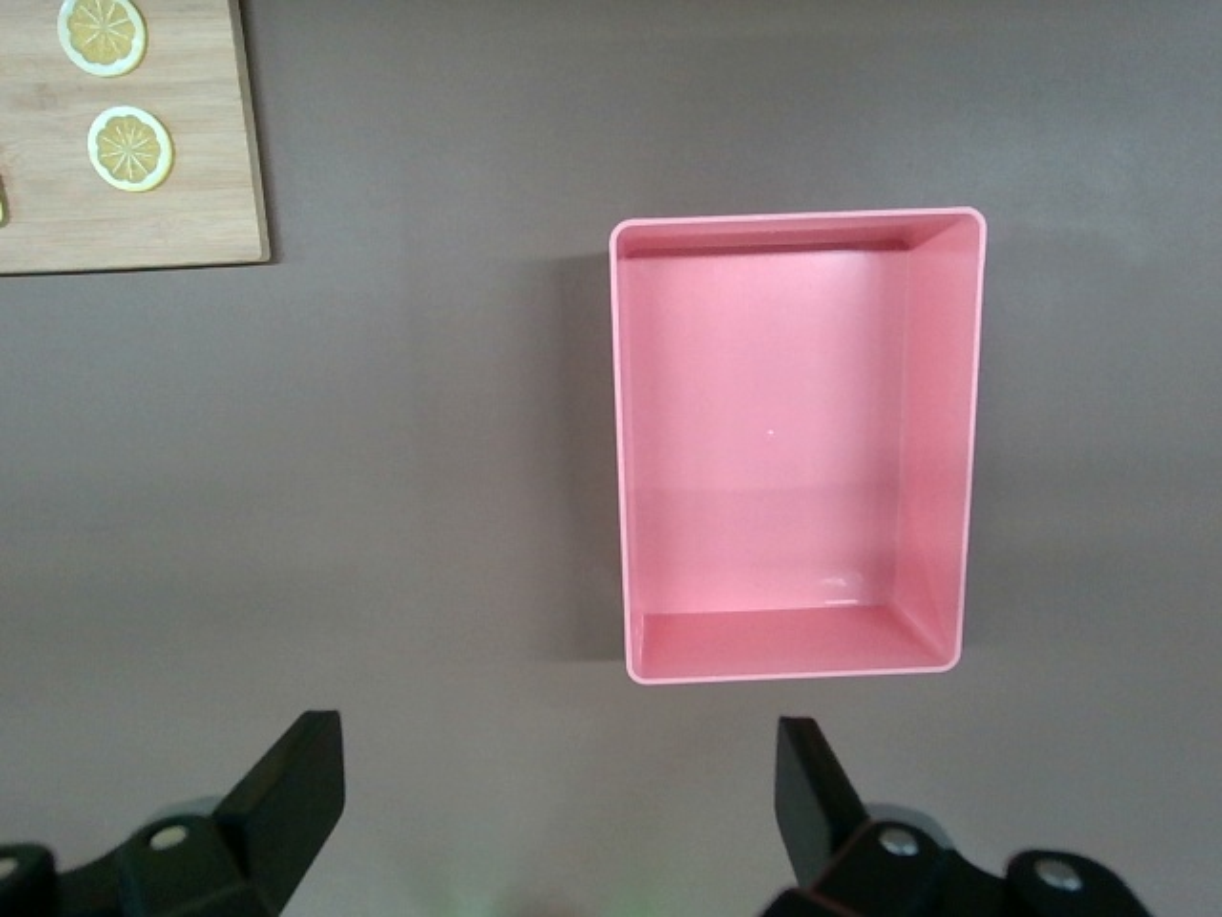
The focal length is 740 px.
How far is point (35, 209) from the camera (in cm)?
55.0
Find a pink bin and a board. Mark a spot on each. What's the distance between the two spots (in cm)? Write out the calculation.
Pink bin: pixel (795, 352), depth ≈ 58.1 cm
Board: pixel (69, 220), depth ≈ 55.2 cm
Difference in the image plane ≈ 56.2 cm
Depth difference = 58.1 - 55.2 = 2.9 cm
Distance = √(difference in the image plane² + depth difference²) = √(56.2² + 2.9²) = 56.3 cm
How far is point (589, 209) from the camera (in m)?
0.560
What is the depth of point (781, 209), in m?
0.560
